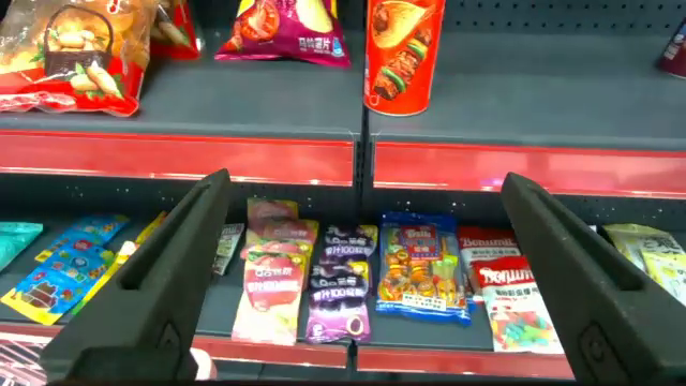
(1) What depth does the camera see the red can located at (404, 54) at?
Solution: 300 millimeters
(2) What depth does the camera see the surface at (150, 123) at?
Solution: 325 millimeters
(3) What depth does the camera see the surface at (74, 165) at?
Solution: 335 millimeters
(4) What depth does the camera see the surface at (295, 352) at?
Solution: 587 millimeters
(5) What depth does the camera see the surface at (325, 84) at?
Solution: 393 millimeters
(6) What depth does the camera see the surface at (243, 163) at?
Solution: 314 millimeters
